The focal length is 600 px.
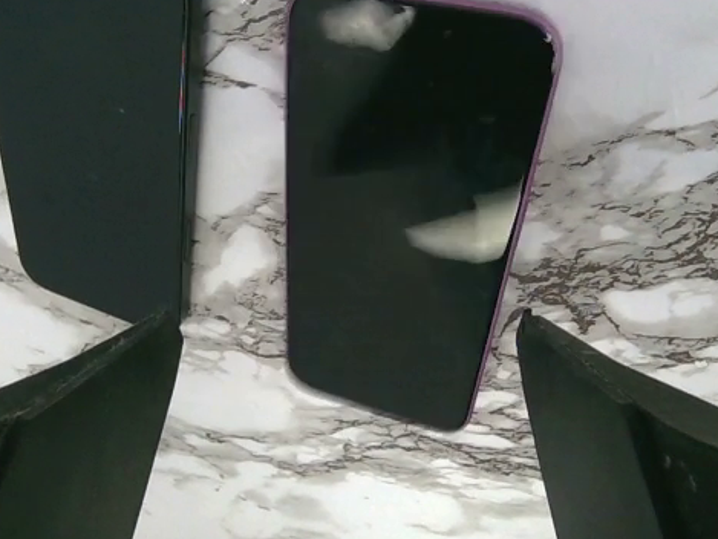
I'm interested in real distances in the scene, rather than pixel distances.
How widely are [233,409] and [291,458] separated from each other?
3.7 centimetres

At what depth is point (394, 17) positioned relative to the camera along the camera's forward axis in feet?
0.478

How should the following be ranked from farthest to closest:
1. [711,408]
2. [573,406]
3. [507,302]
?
[507,302] > [573,406] > [711,408]

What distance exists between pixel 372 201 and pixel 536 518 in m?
0.165

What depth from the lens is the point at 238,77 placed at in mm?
176

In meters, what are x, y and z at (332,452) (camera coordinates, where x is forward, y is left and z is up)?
(0.269, 0.011, -0.081)

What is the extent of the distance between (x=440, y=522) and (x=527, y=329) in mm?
171

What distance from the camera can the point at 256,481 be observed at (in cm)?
30.1

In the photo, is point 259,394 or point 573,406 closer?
point 573,406

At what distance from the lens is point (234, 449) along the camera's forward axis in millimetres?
290

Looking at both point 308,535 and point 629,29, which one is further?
point 308,535

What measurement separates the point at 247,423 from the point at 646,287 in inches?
7.07

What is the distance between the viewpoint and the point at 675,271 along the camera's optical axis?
0.173 meters

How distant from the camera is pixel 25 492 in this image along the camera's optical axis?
85 millimetres

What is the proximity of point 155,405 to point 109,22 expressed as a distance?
10.8 cm

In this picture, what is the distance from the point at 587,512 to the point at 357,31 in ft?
0.392

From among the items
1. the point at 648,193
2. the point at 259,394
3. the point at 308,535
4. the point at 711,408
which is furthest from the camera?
the point at 308,535

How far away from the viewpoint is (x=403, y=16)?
14.5cm

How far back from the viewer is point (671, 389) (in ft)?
0.317

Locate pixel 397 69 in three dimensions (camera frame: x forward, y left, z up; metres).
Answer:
(0.153, -0.010, 0.051)

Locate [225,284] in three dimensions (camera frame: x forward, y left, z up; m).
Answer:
(0.227, 0.050, -0.005)

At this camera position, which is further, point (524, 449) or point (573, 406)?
point (524, 449)

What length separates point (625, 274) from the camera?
178 mm
